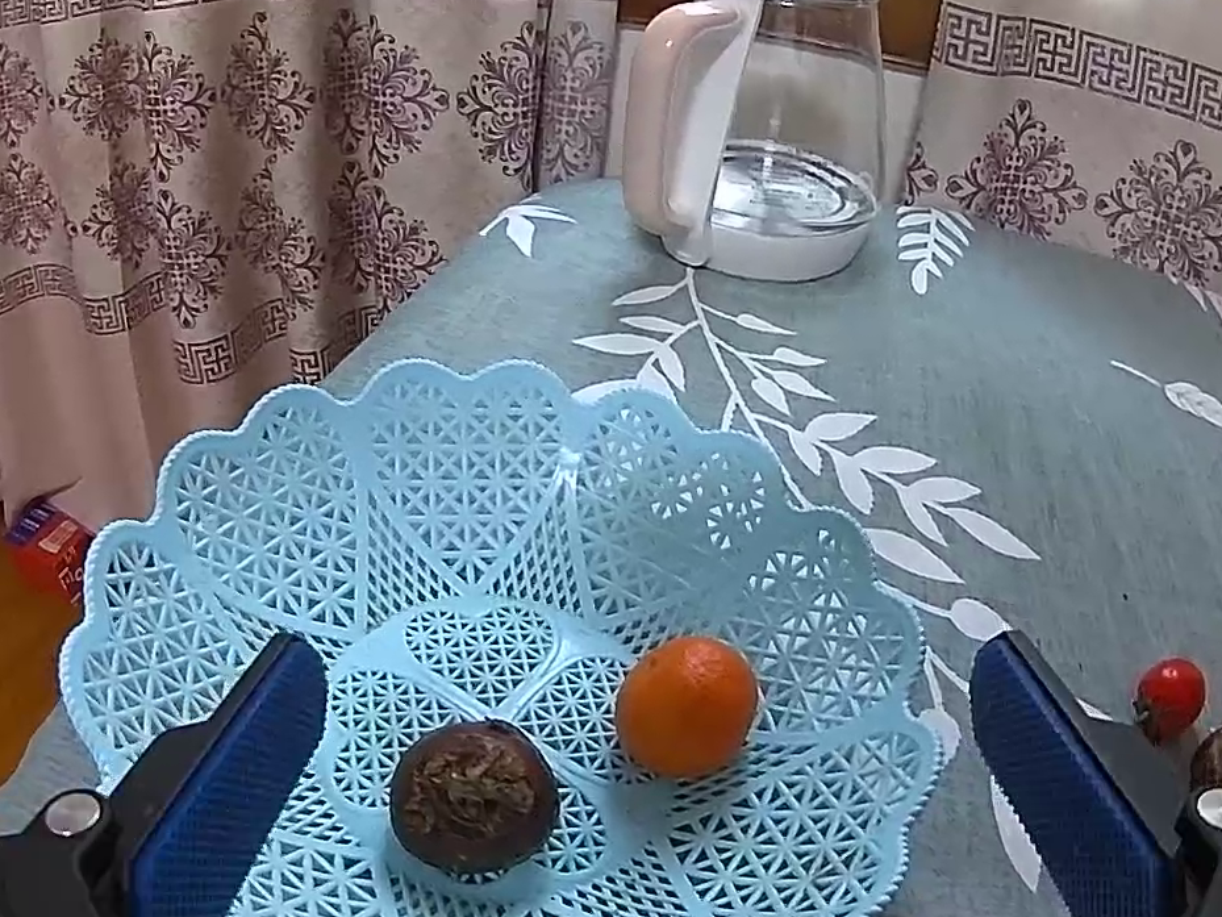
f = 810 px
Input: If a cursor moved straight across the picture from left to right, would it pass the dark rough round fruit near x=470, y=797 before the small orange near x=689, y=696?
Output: Yes
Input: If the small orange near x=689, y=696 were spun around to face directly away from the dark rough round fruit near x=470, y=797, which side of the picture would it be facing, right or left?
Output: Right
